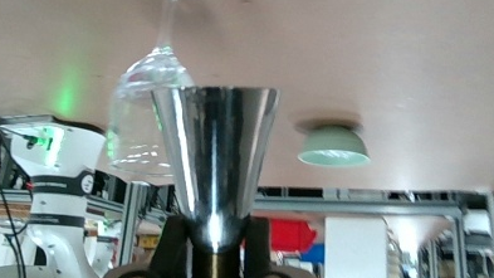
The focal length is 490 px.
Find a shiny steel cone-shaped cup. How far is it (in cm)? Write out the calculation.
Location: (215, 127)
Edges: (216, 87), (216, 253)
Apparent size = 253 - 87 = 166 px
Real size ≈ 4.9 cm
Distance = focal length * real size / apparent size = 490 * 4.9 / 166 = 14.5 cm
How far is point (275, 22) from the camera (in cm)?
56.5
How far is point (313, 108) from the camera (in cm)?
84.7
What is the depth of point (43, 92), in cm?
85.4
